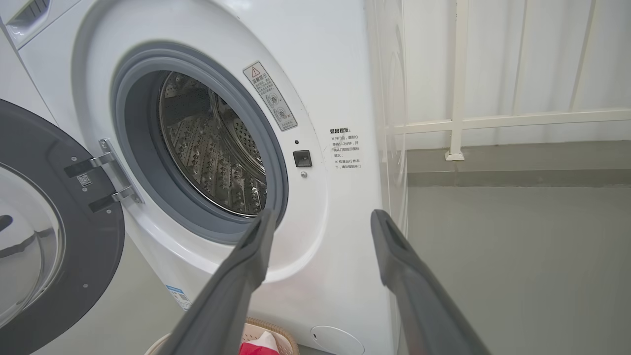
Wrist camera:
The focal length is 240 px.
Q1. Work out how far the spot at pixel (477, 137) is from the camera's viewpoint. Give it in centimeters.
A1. 96.8 centimeters

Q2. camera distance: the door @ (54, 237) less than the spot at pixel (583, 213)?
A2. yes

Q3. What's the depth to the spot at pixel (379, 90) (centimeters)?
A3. 23.0 centimeters

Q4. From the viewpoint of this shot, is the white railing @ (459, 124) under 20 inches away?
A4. no

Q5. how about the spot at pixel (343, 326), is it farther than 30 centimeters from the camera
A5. yes

